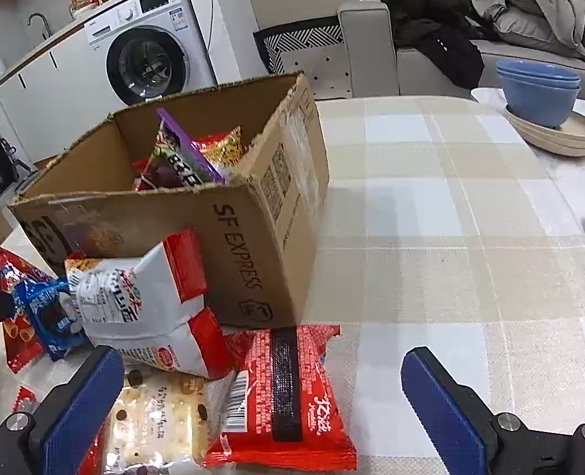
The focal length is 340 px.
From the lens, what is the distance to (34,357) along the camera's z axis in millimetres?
203

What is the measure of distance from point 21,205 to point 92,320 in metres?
0.105

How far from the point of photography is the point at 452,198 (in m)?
0.280

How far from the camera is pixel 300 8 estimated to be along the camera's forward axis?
6.892 feet

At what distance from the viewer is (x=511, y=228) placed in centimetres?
23.8

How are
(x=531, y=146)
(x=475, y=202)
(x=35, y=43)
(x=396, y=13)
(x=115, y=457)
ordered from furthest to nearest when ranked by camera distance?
(x=35, y=43) → (x=396, y=13) → (x=531, y=146) → (x=475, y=202) → (x=115, y=457)

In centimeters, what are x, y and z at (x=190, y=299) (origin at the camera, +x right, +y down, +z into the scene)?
(-5.0, 3.0, 16.1)

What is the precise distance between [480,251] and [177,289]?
0.694ft

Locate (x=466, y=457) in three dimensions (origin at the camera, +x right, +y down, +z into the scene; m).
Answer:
(0.043, 0.051, 0.060)

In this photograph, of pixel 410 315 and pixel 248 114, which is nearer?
pixel 410 315

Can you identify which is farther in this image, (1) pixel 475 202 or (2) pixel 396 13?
(2) pixel 396 13

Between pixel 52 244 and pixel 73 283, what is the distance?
0.054 meters

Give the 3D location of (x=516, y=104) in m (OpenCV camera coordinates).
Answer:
(0.421, -0.251, 0.493)

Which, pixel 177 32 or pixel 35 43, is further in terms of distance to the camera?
pixel 35 43

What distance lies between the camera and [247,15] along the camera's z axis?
199.0 cm

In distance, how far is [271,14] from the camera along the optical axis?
2160mm

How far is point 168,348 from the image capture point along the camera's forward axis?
0.511 ft

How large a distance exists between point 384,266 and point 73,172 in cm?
27.4

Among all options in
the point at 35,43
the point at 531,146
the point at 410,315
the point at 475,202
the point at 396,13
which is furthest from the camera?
the point at 35,43

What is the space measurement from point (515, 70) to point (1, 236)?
202.5cm

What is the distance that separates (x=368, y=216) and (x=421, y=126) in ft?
0.644

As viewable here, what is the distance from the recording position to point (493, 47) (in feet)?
3.942

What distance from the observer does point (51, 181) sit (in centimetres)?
23.2
